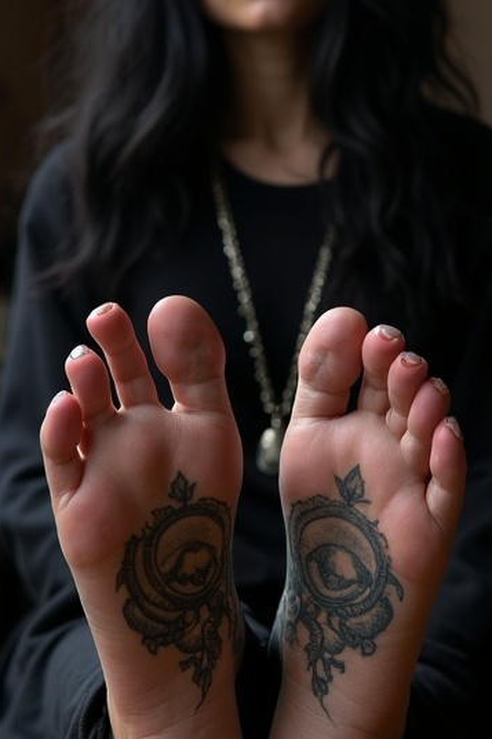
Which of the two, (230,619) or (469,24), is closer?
(230,619)

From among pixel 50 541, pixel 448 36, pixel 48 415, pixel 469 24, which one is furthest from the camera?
pixel 469 24

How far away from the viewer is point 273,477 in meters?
1.10

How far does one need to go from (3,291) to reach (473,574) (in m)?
1.21

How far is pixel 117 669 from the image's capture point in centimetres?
69

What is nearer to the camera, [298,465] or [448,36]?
[298,465]

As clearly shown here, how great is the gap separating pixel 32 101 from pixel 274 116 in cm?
117

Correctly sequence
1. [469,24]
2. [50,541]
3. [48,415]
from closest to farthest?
1. [48,415]
2. [50,541]
3. [469,24]

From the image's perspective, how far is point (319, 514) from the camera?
28.8 inches

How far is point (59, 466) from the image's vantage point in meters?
0.68

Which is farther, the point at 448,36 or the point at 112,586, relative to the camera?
the point at 448,36

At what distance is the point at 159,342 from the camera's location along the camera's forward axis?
685 mm

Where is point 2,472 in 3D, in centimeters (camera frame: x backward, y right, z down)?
(-116, -24, 10)

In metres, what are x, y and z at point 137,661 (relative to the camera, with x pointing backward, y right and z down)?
(-0.68, -0.06, 0.17)

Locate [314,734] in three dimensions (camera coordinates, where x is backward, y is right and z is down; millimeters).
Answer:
(-709, 42, 222)

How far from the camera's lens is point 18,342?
3.94 ft

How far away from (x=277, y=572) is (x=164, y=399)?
0.20 metres

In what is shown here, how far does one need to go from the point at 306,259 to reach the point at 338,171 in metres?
0.10

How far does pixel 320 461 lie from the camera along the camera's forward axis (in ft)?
2.39

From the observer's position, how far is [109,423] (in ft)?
2.29

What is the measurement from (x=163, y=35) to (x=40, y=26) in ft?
3.90

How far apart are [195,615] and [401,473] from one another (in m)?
0.15

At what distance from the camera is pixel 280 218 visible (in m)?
1.18
